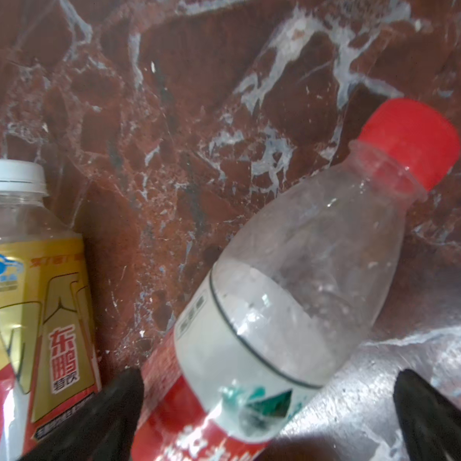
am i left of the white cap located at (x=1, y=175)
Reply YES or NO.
NO

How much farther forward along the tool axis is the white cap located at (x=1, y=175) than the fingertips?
0.086 meters

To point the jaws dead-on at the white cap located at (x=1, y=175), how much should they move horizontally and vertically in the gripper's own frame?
left by 0.148 meters, up by 0.048 meters

